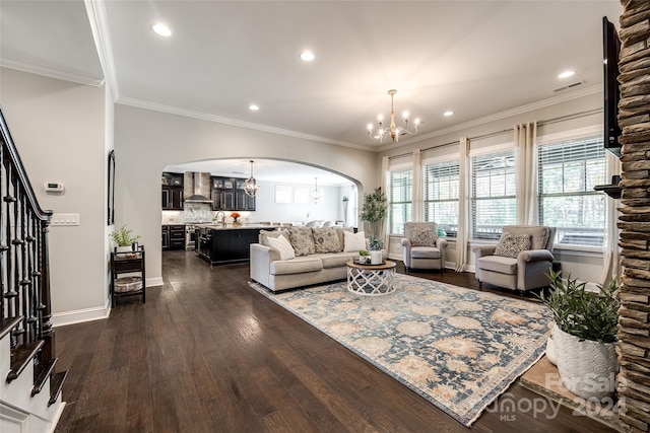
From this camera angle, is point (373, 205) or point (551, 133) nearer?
point (551, 133)

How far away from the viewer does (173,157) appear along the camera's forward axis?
182 inches

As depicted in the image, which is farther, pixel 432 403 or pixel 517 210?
pixel 517 210

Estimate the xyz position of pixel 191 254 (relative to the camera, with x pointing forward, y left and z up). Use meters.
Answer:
(8.51, 4.14, -1.16)

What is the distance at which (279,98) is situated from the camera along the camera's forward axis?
4.30 meters

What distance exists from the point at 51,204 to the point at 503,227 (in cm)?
632

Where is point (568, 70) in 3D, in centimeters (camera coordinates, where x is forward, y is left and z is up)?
(356, -316, 190)

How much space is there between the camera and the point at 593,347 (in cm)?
158

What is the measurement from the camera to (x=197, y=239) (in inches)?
329

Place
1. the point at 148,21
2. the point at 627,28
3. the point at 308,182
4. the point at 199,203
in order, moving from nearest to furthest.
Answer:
the point at 627,28 → the point at 148,21 → the point at 199,203 → the point at 308,182

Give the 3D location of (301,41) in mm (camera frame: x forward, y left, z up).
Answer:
(2896, 252, 1853)

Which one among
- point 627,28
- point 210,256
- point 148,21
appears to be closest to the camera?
point 627,28

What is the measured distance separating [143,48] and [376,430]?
4.02 meters

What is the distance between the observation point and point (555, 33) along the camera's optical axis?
281 cm

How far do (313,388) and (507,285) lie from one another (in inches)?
137

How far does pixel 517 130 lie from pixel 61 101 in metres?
6.52

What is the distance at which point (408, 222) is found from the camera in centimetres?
629

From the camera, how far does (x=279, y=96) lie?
4.24m

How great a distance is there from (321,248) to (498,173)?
3.67 metres

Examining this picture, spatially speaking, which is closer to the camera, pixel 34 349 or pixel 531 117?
pixel 34 349

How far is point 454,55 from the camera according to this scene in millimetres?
3143

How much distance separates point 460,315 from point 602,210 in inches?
119

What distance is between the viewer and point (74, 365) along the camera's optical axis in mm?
2145
